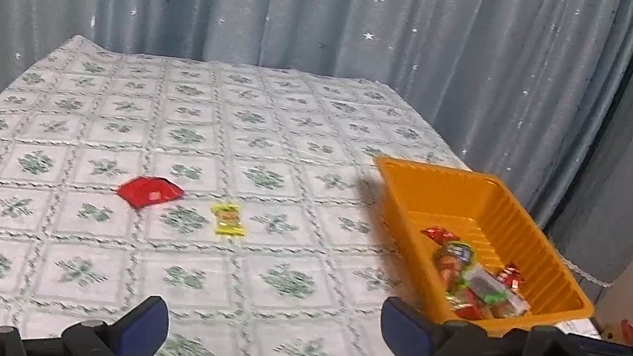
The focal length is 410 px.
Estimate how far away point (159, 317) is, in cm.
13.4
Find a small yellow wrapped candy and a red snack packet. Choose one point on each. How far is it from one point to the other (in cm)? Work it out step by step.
Small yellow wrapped candy: pixel (227, 218), depth ≈ 44.6 cm
Red snack packet: pixel (148, 191), depth ≈ 44.4 cm
Gap in the image plane ≈ 9.4 cm
Depth gap = 44.6 - 44.4 = 0.2 cm
Distance = √(gap in the image plane² + depth gap²) = √(9.4² + 0.2²) = 9.4 cm
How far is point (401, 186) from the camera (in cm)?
52.1
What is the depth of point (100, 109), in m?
0.593
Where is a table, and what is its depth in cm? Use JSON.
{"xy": [66, 272], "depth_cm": 34.5}
